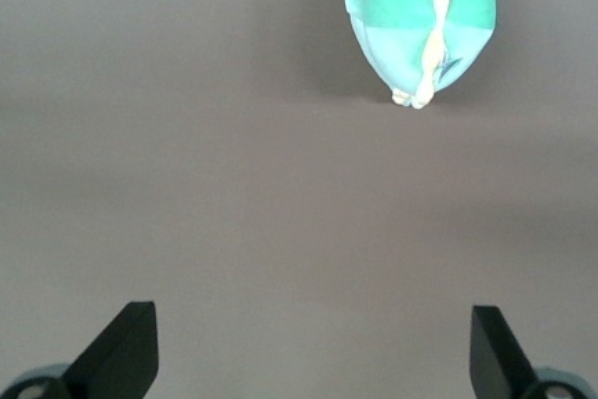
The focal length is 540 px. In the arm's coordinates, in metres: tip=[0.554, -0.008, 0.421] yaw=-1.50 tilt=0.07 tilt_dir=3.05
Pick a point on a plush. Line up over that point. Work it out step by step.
Plush: pixel (426, 18)
Where the gripper would land: (344, 105)
Offset right in the image ~ 0.063 m
Offset up in the image ~ 0.091 m
Image right, in the arm's axes = (cos(yaw), sin(yaw)) = (cos(-1.50), sin(-1.50)) = (0.071, -0.997)
Image up, in the arm's axes = (-sin(yaw), cos(yaw)) = (0.997, 0.071)
Move = offset right * image right + offset up * image up = 0.063 * (0.071, -0.997) + 0.091 * (0.997, 0.071) = (0.095, -0.056) m
Target = tip + move = (0.554, -0.008) + (0.095, -0.056) = (0.649, -0.064) m
Length of the move = sqrt(0.095**2 + (-0.056)**2) = 0.110 m
Lined up before moving (within 0.02 m)? 0.110 >= 0.02, so no
